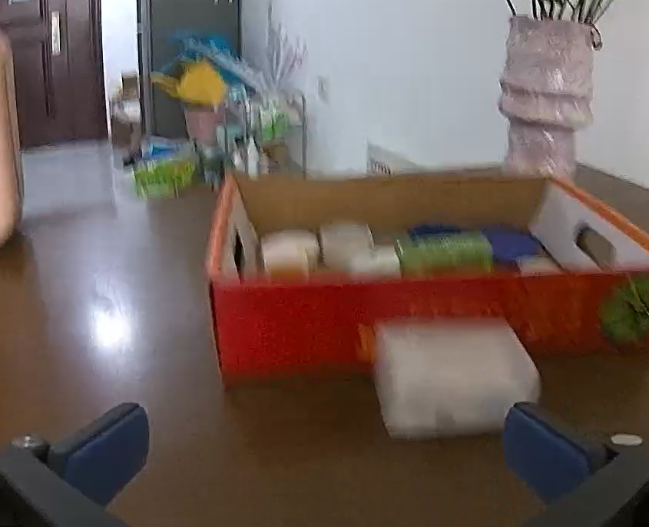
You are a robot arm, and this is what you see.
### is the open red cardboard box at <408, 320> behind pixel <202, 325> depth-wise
no

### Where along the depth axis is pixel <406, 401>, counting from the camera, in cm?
28.9 cm

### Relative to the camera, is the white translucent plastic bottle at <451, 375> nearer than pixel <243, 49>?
yes

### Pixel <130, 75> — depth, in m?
4.178 m

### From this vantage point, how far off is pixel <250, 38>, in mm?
2884 mm

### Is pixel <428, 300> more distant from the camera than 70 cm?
no

